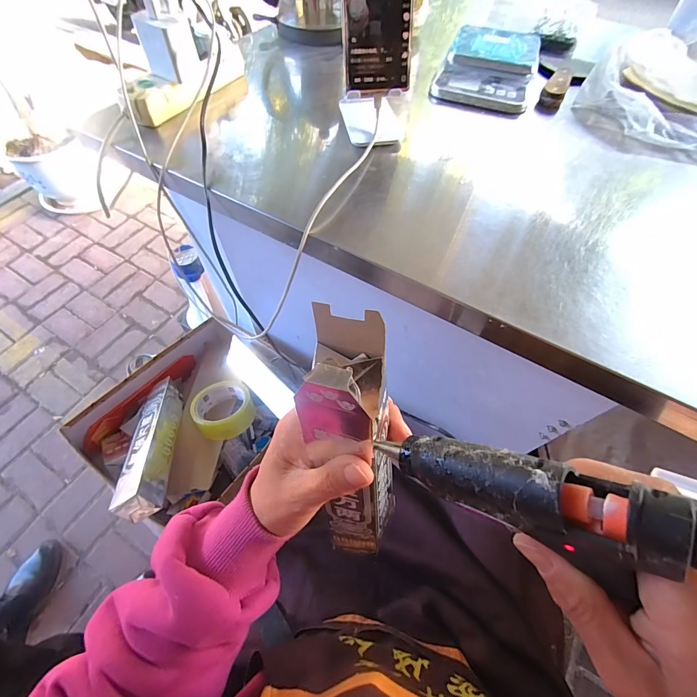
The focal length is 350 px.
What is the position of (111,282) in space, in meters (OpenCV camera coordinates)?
(-0.870, -0.243, 1.296)

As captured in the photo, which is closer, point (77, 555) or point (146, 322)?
point (77, 555)

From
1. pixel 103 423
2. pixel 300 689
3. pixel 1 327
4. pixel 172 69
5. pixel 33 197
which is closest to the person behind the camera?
pixel 300 689

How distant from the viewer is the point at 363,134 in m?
0.420

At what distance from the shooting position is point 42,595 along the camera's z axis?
84.9 cm

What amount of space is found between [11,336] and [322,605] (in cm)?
135.1

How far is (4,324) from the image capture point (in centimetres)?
118.3

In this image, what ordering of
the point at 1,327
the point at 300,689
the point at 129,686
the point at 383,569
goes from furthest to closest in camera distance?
the point at 1,327
the point at 383,569
the point at 300,689
the point at 129,686

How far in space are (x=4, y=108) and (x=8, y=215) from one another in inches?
21.63

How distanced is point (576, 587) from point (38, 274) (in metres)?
1.732

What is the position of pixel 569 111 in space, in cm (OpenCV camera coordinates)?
(30.2, -32.4, 48.2)

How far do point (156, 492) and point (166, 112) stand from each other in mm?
464

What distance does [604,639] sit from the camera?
5.41 inches

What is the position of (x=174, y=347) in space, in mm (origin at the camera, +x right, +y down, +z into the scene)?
(-297, -2, 602)

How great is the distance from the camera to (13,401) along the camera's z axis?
1080 mm

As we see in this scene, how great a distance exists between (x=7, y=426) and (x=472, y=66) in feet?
4.733

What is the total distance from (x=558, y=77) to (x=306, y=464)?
61.2 centimetres

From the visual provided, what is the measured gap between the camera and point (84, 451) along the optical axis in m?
0.531

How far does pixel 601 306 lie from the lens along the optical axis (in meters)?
0.311

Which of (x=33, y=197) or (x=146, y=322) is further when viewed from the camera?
(x=33, y=197)

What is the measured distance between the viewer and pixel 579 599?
140mm

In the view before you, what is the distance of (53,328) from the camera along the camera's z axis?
47.17 inches
